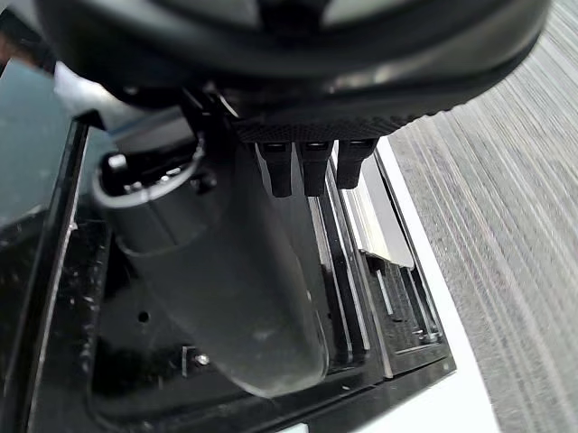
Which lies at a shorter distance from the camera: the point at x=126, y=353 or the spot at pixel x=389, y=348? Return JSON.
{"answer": "point at x=126, y=353"}

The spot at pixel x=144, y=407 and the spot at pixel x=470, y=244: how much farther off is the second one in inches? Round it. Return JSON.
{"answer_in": 18}

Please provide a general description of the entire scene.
The view looks past dark gripper or camera hardware, including a large black rounded part and a tapered dark grey piece, toward a glossy black surface with grooves and slots. A white edge runs along the right side of that black surface. Beyond it lies a grey surface with fine streaks.

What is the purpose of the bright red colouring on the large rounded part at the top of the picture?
That part is black, not red.

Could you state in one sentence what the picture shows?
The picture shows a close view of black mechanical hardware above a glossy black, grooved object with a white edge, beside a streaked grey surface.

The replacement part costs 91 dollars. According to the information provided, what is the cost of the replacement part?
91 dollars.

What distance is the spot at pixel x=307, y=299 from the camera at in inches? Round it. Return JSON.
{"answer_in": 4}

